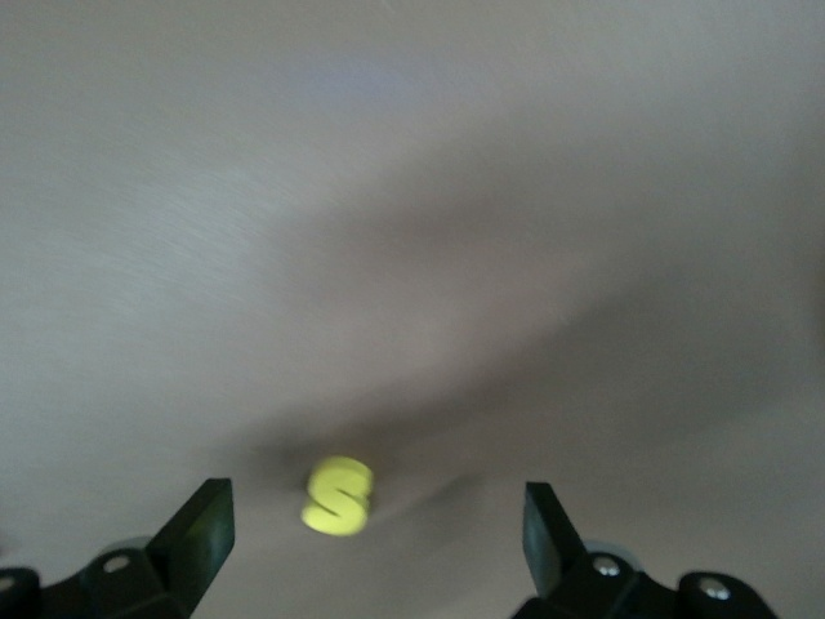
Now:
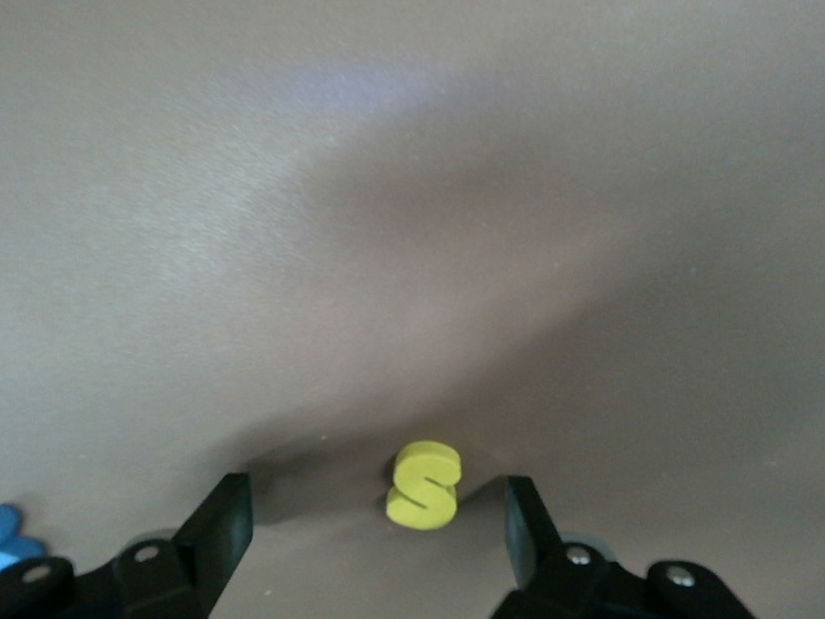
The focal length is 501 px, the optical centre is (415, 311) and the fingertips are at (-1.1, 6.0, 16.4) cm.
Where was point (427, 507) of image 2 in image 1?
[339, 515]
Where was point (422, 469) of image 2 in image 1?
[335, 481]
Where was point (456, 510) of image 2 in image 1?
[368, 518]
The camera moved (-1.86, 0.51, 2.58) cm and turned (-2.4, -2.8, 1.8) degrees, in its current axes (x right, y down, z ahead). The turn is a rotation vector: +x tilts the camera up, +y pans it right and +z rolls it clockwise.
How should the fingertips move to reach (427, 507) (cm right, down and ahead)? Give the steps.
Match in image 1: (339, 515)
Lens distortion: small
With the camera's turn undone = (339, 515) rotated by (2.4, 2.8, -1.8) degrees = (371, 492)
Shift in x = 371 - 427 = -56 px
Pixels from centre = 371 - 415 = -44 px
Depth = (focal length × move right - pixels from centre × move ahead) / shift = (501 × (-1.86) - (-44) × 2.58) / (-56) = (-931.86 - (-113.52)) / (-56) = -818.34 / (-56) = 14.6 cm
Right of the camera = (x - centre x) × depth / focal length = (427 - 415) × 14.6 / 501 = 0.3 cm
Down from the camera = (y - centre y) × depth / focal length = (507 - 311) × 14.6 / 501 = 5.7 cm
Offset = (right, down, depth) - fingertips = (0.3, 5.7, 14.6) - (-1.1, 6.0, 16.4) = (1.4, -0.3, -1.8) cm
If I closed now, would that point be between the fingertips? yes
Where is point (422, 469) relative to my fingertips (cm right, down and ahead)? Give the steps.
Match in image 1: (335, 481)
Lens distortion: small
With the camera's turn undone = (335, 481) rotated by (2.4, 2.8, -1.8) degrees = (366, 459)
Shift in x = 366 - 422 = -56 px
Pixels from centre = 366 - 415 = -49 px
Depth = (focal length × move right - pixels from centre × move ahead) / shift = (501 × (-1.86) - (-49) × 2.58) / (-56) = (-931.86 - (-126.42)) / (-56) = -805.44 / (-56) = 14.4 cm
Right of the camera = (x - centre x) × depth / focal length = (422 - 415) × 14.4 / 501 = 0.2 cm
Down from the camera = (y - centre y) × depth / focal length = (469 - 311) × 14.4 / 501 = 4.5 cm
Offset = (right, down, depth) - fingertips = (0.2, 4.5, 14.4) - (-1.1, 6.0, 16.4) = (1.3, -1.5, -2.0) cm
If I closed now, would that point be between the fingertips? maybe
